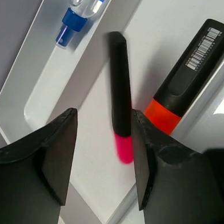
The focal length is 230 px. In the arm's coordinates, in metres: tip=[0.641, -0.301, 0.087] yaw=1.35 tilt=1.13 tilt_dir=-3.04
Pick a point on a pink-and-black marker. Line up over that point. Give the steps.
Pink-and-black marker: pixel (120, 93)
Where the gripper would land: (143, 116)
Error right in the image ≈ 0.025 m (measured in the arm's xy plane; from this camera angle, the point appears left of the landing spot)
Error up in the image ≈ 0.010 m
Image right, in the arm's axes = (cos(yaw), sin(yaw)) = (cos(1.35), sin(1.35)) = (0.219, 0.976)
Image up, in the arm's axes = (-sin(yaw), cos(yaw)) = (-0.976, 0.219)
Move = error right × image right + error up × image up = 0.025 × (0.219, 0.976) + 0.010 × (-0.976, 0.219) = (-0.004, 0.027) m
Goal = tip + move = (0.641, -0.301) + (-0.004, 0.027) = (0.637, -0.274) m
Length of the move = √((-0.004)² + 0.027²) = 0.027 m
Lined up before moving (within 0.02 m)? 0.027 ≥ 0.02, so no
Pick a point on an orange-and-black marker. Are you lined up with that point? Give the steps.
Orange-and-black marker: pixel (190, 76)
Where the gripper would land: (143, 116)
Error right in the image ≈ 0.046 m
Error up in the image ≈ 0.028 m
Image right, in the arm's axes = (cos(yaw), sin(yaw)) = (cos(1.35), sin(1.35)) = (0.219, 0.976)
Image up, in the arm's axes = (-sin(yaw), cos(yaw)) = (-0.976, 0.219)
Move = error right × image right + error up × image up = 0.046 × (0.219, 0.976) + 0.028 × (-0.976, 0.219) = (-0.017, 0.051) m
Goal = tip + move = (0.641, -0.301) + (-0.017, 0.051) = (0.624, -0.250) m
Length of the move = √((-0.017)² + 0.051²) = 0.054 m
Lined up (within 0.02 m)? 0.054 ≥ 0.02, so no
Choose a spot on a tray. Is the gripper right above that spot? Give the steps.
Tray: pixel (13, 87)
Where the gripper would land: (143, 116)
Error right in the image ≈ -0.155 m
Error up in the image ≈ 0.035 m
Image right, in the arm's axes = (cos(yaw), sin(yaw)) = (cos(1.35), sin(1.35)) = (0.219, 0.976)
Image up, in the arm's axes = (-sin(yaw), cos(yaw)) = (-0.976, 0.219)
Move = error right × image right + error up × image up = -0.155 × (0.219, 0.976) + 0.035 × (-0.976, 0.219) = (-0.068, -0.144) m
Goal = tip + move = (0.641, -0.301) + (-0.068, -0.144) = (0.573, -0.445) m
Length of the move = √((-0.068)² + (-0.144)²) = 0.159 m
Lined up (within 0.02 m)? 0.159 ≥ 0.02, so no
